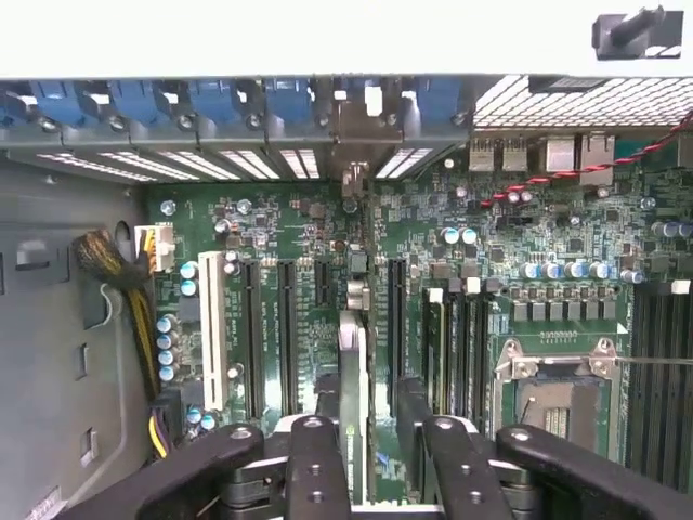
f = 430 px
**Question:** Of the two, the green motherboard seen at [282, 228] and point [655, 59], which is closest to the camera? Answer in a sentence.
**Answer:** In the comparison between the green motherboard seen at [282, 228] and point [655, 59], the closer to the camera is point [655, 59].

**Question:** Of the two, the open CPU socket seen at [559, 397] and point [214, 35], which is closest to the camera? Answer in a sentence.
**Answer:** In the comparison between the open CPU socket seen at [559, 397] and point [214, 35], the closer to the camera is point [214, 35].

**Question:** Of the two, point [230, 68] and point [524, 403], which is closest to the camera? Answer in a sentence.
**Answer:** In the comparison between point [230, 68] and point [524, 403], the closer to the camera is point [230, 68].

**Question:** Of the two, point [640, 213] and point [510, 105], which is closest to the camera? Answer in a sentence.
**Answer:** In the comparison between point [640, 213] and point [510, 105], the closer to the camera is point [510, 105].

